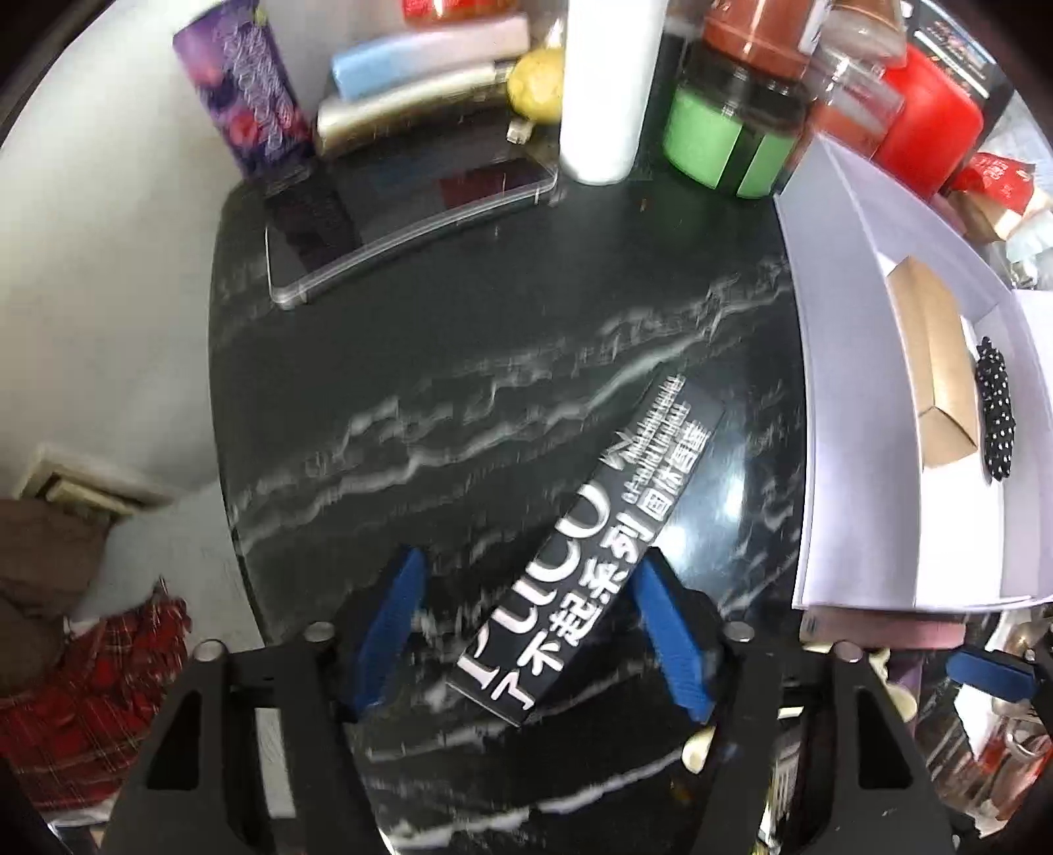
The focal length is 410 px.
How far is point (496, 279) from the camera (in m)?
0.153
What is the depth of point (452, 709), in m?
0.110
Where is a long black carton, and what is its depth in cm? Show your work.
Pixel: (586, 559)
Endpoints: (556, 521), (631, 574)
Size in pixels = sqrt((631 - 556)^2 + (574 - 521)^2) = 92 px
Physical size: about 2.6 cm
Depth = focal length * physical size / size in pixels = 410 * 2.6 / 92 = 11.6 cm
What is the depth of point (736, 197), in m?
0.171
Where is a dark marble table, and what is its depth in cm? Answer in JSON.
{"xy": [461, 342], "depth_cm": 14.5}
